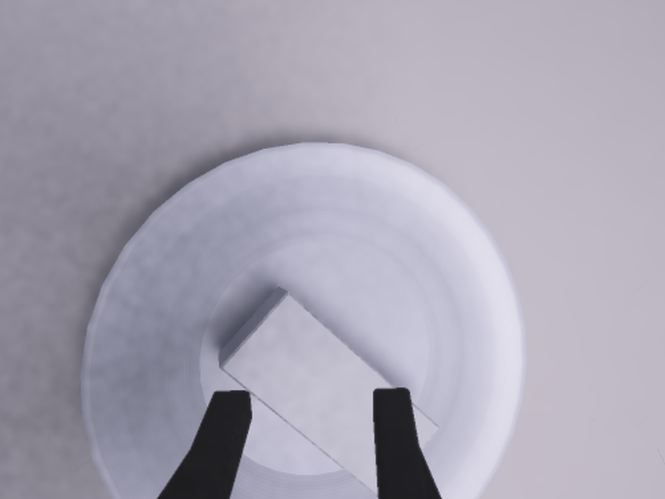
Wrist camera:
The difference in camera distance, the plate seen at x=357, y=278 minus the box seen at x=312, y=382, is 3.4 centimeters.
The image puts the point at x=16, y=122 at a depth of 19.0 centimeters.
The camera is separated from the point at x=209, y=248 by 19.4 centimeters.
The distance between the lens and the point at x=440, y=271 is 21.8 centimeters.
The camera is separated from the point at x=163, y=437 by 18.9 centimeters.
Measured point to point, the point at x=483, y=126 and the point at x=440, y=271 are 7.4 centimeters apart.
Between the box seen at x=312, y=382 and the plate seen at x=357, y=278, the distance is 5.2 centimeters.
